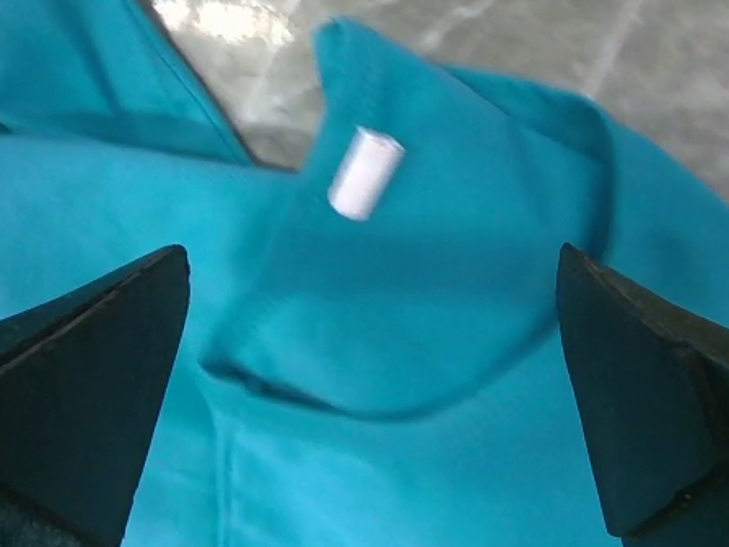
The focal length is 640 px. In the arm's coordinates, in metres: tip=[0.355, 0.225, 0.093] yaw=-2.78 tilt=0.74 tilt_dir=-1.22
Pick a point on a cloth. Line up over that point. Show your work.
Cloth: at (370, 419)
Spot straight below the gripper: (374, 222)
Offset right in the image ≈ -0.001 m
Offset up in the image ≈ -0.066 m
Image right, in the arm's axes = (cos(yaw), sin(yaw)) = (cos(-2.78), sin(-2.78)) = (-0.935, -0.354)
Image up, in the arm's axes = (-sin(yaw), cos(yaw)) = (0.354, -0.935)
Move = offset right × image right + offset up × image up = -0.001 × (-0.935, -0.354) + (-0.066) × (0.354, -0.935) = (-0.022, 0.062) m
Goal = tip + move = (0.355, 0.225) + (-0.022, 0.062) = (0.333, 0.287) m
Length of the move = √((-0.022)² + 0.062²) = 0.066 m
Already lined up (within 0.02 m)? 0.066 ≥ 0.02, so no
